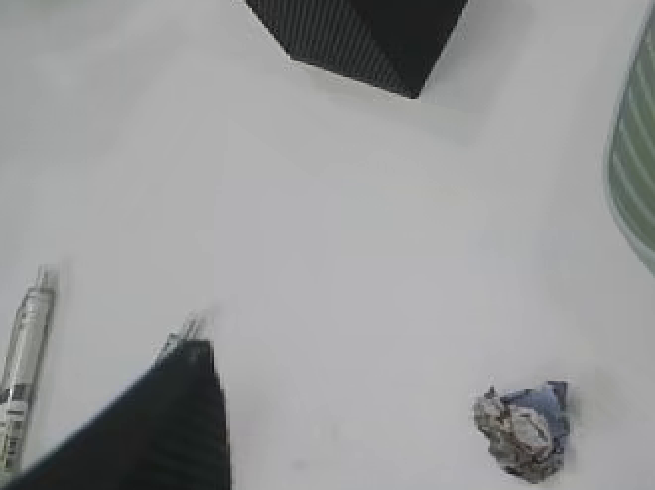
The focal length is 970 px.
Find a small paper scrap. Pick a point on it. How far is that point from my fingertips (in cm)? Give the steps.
Where the fingertips would meet: at (464, 365), depth ≈ 12.1 cm
Small paper scrap: at (523, 425), depth ≈ 35.1 cm
Ahead = object depth - fingertip depth = 35.1 - 12.1 = 23.0 cm
Right of the fingertips ≈ 1.9 cm
Down from the fingertips ≈ 7.0 cm
Straight-line distance = √(ahead² + right² + down²) = √(23.0² + 1.9² + 7.0²) = 24.1 cm
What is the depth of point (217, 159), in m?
0.45
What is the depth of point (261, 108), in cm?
45.8
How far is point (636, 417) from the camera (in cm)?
36.1
